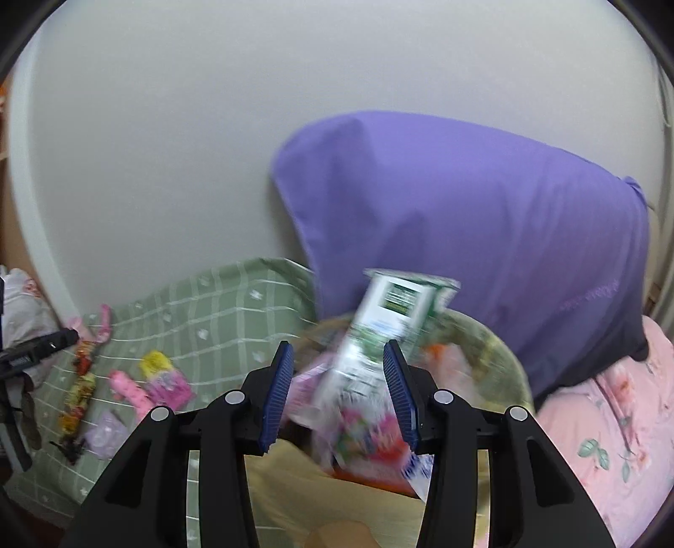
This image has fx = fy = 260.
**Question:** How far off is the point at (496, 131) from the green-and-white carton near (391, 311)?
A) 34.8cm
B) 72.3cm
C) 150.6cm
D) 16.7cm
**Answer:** A

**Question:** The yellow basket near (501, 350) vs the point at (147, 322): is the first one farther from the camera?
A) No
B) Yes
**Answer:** A

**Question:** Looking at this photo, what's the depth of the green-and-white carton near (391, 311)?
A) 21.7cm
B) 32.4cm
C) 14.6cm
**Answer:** A

